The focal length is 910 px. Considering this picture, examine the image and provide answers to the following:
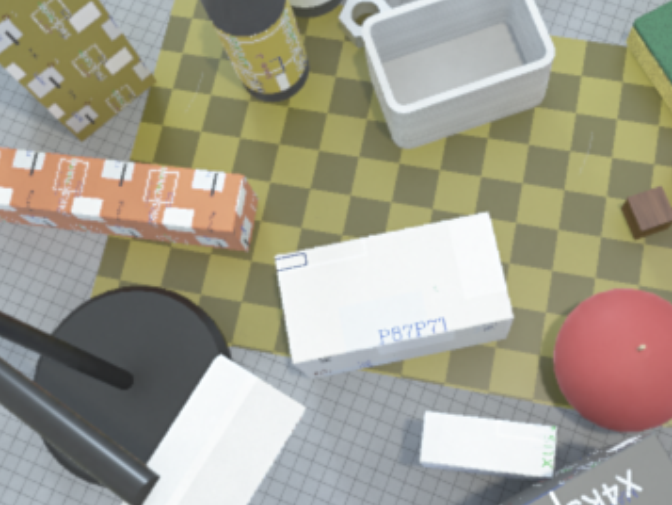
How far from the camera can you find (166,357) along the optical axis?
0.577 m

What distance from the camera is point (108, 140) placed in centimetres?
64.0

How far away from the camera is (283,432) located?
0.280 m

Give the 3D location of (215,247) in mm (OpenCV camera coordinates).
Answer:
(-80, -3, 610)

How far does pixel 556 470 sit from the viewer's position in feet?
1.796

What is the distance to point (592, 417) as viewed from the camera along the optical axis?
19.99 inches

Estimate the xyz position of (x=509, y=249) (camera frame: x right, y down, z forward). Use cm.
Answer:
(11.3, -0.2, 58.6)

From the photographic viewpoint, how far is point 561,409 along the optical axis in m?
0.556

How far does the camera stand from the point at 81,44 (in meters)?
0.561

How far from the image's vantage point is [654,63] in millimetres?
584

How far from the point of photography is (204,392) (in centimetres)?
28.3
